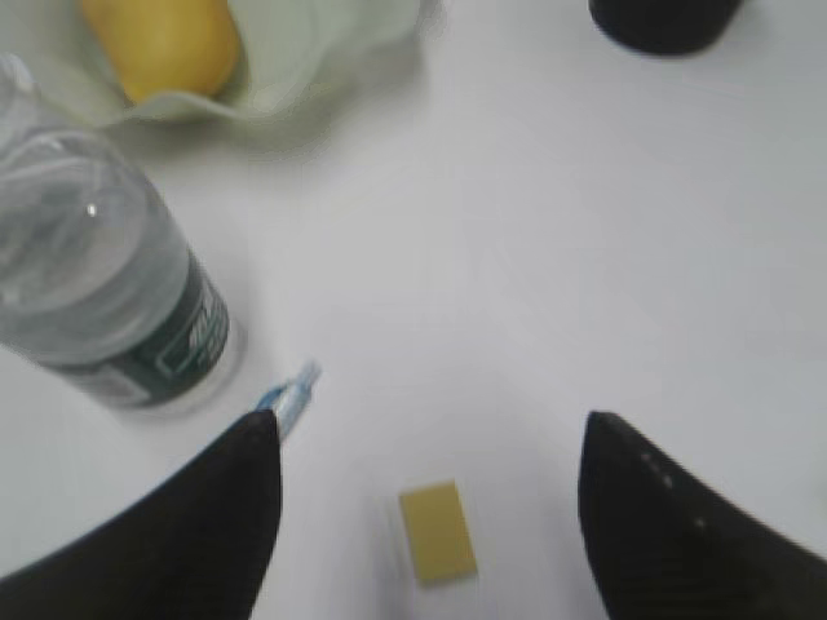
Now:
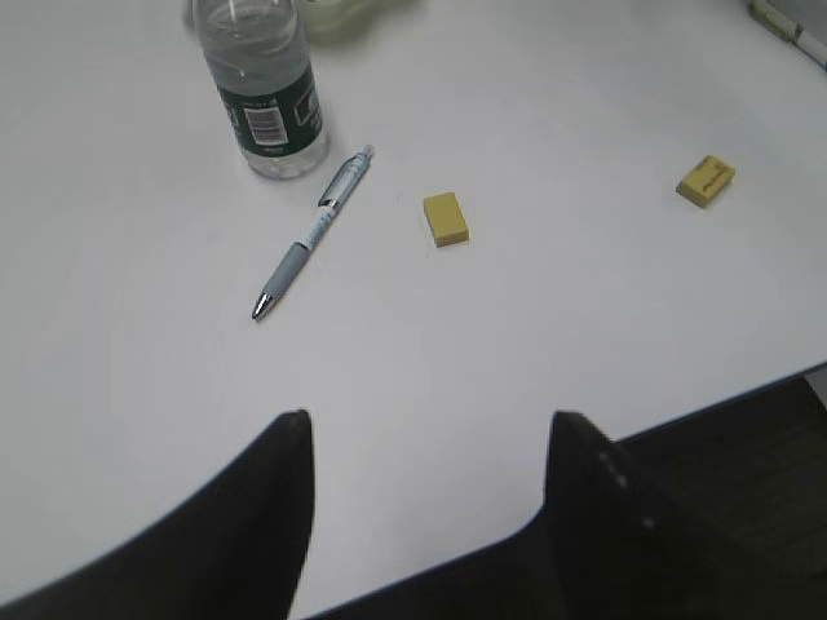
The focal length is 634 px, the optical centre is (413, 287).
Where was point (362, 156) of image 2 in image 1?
[296, 389]
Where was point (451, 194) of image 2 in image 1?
[449, 486]
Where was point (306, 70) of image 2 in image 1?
[185, 293]
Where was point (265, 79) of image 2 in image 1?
[85, 337]
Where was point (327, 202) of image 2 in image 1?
hidden
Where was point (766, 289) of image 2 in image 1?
out of view
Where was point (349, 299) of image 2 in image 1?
out of view
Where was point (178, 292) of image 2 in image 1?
out of view
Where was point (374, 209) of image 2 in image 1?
[312, 495]
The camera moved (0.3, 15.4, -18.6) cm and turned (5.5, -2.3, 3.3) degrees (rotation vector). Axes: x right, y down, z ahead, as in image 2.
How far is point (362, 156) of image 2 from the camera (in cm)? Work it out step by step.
Match in image 1: (296, 389)
Lens distortion: small
Corrected for the turn = (296, 389) rotated by (-5.5, 2.3, -3.3) degrees = (328, 458)
Parallax in y = 458 − 156 = 302 px
Pixels from centre = 458 − 287 = 171 px
Depth = (focal length × move down − pixels from centre × move ahead) / parallax = (634 × 15.4 − 171 × (-18.6)) / 302 = (9763.6 − (-3180.6)) / 302 = 12944.2 / 302 = 42.9 cm
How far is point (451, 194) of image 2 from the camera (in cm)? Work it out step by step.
Match in image 1: (449, 486)
Lens distortion: small
Corrected for the turn = (449, 486) rotated by (-5.5, 2.3, -3.3) degrees = (490, 553)
Parallax in y = 553 − 194 = 359 px
Pixels from centre = 553 − 287 = 266 px
Depth = (focal length × move down − pixels from centre × move ahead) / parallax = (634 × 15.4 − 266 × (-18.6)) / 359 = (9763.6 − (-4947.6)) / 359 = 14711.2 / 359 = 41.0 cm
